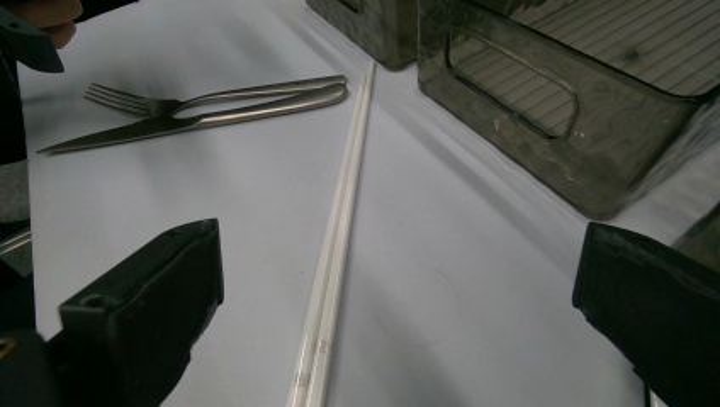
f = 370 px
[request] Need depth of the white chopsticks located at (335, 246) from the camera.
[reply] The depth is 0.196 m.
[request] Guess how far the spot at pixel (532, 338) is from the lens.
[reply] The camera is 0.156 m from the spot at pixel (532, 338).
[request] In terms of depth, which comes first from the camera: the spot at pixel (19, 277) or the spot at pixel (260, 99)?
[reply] That would be the spot at pixel (260, 99).
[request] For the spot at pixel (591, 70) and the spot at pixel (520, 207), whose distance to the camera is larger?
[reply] The spot at pixel (520, 207) lies farther out.
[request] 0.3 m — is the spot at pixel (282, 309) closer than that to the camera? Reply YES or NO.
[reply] YES
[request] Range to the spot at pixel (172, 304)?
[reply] 0.067 m or so.
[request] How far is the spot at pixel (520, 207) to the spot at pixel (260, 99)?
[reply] Close to 0.199 m.
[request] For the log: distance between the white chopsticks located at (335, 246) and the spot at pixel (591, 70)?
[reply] approx 0.138 m
